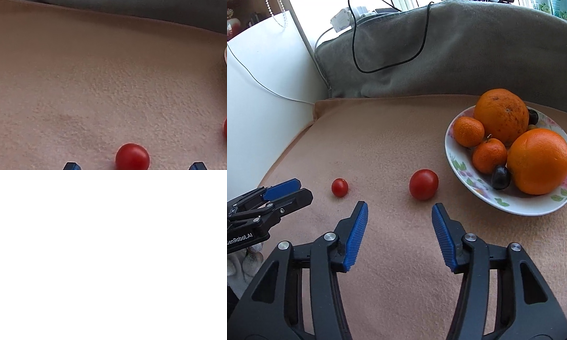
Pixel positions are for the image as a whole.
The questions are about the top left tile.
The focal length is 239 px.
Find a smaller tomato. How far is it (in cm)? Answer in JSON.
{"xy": [132, 160], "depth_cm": 16.4}
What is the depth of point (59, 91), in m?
0.211
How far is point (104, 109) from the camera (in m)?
0.210
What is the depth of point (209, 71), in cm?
29.9
